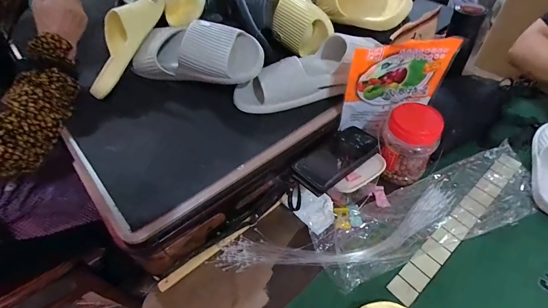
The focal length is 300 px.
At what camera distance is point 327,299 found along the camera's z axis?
0.432 meters

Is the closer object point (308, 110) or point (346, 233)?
point (346, 233)

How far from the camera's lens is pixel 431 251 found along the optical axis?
1.539 ft

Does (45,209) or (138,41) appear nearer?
(138,41)

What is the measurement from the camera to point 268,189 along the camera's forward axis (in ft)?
1.789

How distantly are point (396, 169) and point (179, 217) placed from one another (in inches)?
15.10

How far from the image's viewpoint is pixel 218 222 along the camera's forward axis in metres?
0.514

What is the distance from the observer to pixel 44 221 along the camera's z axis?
0.718 meters

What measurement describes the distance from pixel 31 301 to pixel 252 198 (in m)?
0.671

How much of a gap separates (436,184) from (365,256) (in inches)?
8.00

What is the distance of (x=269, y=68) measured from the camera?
550mm

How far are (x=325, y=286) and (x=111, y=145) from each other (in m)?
0.447

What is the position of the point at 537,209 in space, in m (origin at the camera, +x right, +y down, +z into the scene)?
(0.468, 0.098, 0.507)

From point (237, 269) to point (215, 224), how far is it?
0.268ft

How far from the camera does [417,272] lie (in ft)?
1.485

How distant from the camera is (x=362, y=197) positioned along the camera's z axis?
0.541m

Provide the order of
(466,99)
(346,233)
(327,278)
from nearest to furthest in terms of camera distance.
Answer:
(327,278)
(346,233)
(466,99)

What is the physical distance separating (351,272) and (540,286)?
0.937 feet

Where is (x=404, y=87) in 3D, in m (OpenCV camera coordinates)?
(0.234, -0.119, 0.529)

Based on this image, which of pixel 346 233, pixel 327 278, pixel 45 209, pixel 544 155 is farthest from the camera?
pixel 45 209

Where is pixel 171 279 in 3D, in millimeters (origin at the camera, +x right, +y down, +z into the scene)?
(-158, 195, 478)

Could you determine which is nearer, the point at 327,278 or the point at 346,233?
the point at 327,278

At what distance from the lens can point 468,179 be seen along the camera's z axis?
21.23 inches
